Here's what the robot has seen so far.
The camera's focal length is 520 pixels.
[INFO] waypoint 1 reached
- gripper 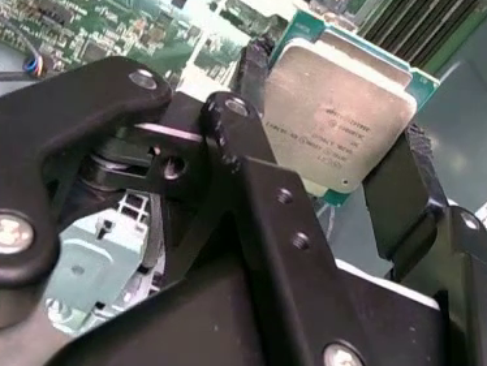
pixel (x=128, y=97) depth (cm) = 9.9
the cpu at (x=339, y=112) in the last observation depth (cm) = 14.5
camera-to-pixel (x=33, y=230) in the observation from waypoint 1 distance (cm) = 6.7
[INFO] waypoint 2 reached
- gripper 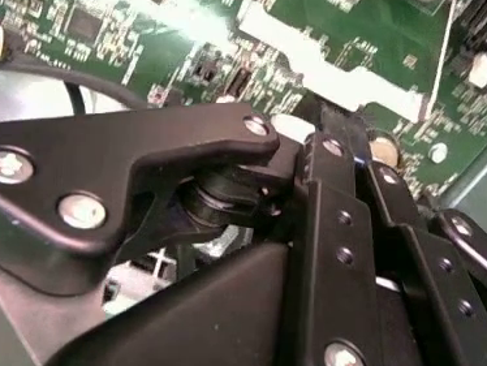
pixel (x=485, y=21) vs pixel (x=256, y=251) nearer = pixel (x=256, y=251)
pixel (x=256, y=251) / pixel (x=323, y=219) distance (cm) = 1.3
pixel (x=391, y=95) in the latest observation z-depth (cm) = 19.6
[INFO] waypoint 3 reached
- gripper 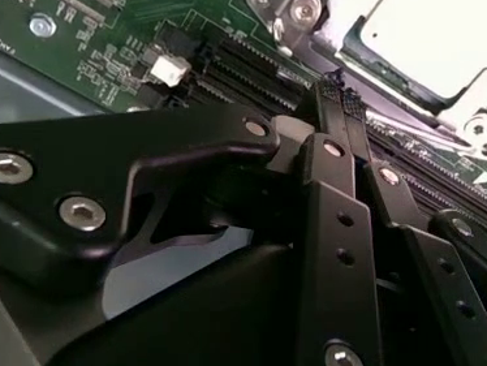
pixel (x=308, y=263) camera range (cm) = 7.9
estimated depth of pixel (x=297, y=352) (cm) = 6.4
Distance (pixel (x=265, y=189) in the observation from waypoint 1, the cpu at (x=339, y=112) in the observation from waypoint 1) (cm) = 6.5
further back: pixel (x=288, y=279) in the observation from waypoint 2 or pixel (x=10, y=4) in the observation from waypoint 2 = pixel (x=10, y=4) in the observation from waypoint 2
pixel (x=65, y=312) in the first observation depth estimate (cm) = 29.1
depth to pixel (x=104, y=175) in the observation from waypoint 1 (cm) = 10.4
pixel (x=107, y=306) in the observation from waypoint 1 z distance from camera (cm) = 29.0
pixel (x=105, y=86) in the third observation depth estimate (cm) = 17.5
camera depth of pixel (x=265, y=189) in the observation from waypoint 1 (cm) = 8.7
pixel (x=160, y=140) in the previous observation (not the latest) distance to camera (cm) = 9.5
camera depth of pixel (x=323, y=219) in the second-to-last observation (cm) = 9.1
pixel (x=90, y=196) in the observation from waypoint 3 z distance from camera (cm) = 7.7
